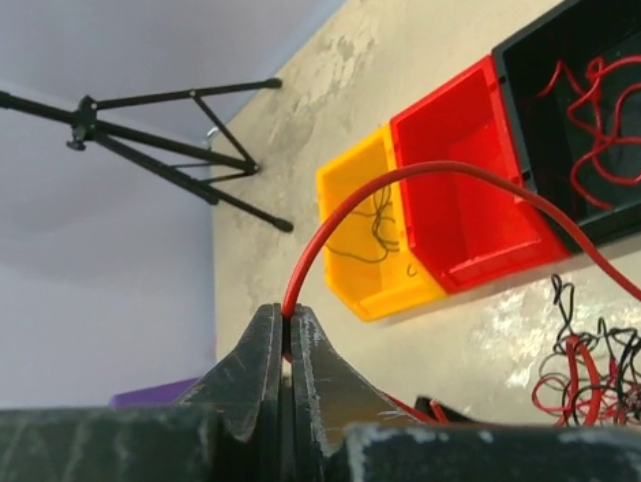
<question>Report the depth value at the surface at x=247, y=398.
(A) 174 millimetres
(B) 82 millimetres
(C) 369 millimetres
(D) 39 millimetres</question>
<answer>(B) 82 millimetres</answer>
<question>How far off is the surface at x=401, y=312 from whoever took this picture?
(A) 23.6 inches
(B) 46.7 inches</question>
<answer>(A) 23.6 inches</answer>
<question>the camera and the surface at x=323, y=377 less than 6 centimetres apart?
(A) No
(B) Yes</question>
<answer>(A) No</answer>
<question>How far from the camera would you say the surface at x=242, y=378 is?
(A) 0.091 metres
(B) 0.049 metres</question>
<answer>(A) 0.091 metres</answer>
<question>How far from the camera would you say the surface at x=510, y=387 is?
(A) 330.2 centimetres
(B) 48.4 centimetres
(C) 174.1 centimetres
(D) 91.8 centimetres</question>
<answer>(B) 48.4 centimetres</answer>
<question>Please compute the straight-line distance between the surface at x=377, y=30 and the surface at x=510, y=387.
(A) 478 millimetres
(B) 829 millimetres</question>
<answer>(A) 478 millimetres</answer>
